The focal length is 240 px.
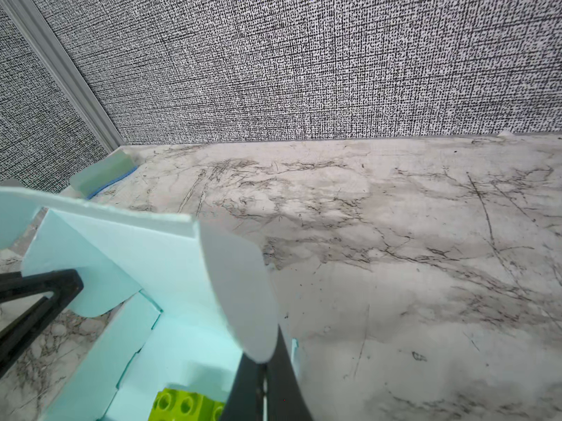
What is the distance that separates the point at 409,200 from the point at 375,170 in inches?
2.51

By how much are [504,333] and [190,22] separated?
0.53m

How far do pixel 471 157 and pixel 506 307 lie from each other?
18.4 centimetres

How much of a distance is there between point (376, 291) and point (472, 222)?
120 mm

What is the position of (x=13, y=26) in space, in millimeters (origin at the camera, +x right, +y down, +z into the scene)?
(-548, -353, 435)

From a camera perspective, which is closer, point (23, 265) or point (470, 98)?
point (23, 265)

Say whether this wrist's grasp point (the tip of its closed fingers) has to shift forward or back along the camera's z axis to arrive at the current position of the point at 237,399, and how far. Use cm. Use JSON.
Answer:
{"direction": "back", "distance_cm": 3.6}

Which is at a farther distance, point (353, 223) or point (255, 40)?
point (255, 40)

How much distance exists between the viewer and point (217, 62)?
1.363 feet

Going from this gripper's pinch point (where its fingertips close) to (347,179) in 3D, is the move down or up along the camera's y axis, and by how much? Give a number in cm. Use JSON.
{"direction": "up", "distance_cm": 8.6}

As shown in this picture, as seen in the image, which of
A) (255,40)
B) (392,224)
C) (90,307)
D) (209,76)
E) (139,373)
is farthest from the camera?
(209,76)

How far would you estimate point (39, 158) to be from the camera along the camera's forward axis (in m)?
0.49

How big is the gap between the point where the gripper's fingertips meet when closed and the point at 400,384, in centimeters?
13.0

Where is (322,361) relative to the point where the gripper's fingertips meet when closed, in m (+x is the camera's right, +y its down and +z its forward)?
(0.038, 0.061, 0.090)

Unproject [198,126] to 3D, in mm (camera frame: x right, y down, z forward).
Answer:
(-188, -180, 519)

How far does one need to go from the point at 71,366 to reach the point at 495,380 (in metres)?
0.34

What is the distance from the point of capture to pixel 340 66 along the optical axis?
0.36m

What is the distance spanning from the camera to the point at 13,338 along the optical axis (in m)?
0.13

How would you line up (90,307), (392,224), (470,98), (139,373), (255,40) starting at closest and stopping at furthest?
(90,307), (139,373), (392,224), (470,98), (255,40)

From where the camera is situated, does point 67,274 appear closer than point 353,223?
Yes

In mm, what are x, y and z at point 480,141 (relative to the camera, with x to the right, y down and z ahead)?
(257, -84, 318)

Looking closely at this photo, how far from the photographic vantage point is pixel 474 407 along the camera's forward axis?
0.511ft

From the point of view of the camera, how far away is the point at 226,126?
19.52 inches

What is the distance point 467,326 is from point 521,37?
32.5 cm

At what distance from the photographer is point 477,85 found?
1.072 ft

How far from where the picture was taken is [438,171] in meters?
0.30

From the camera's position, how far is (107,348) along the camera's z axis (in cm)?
18.6
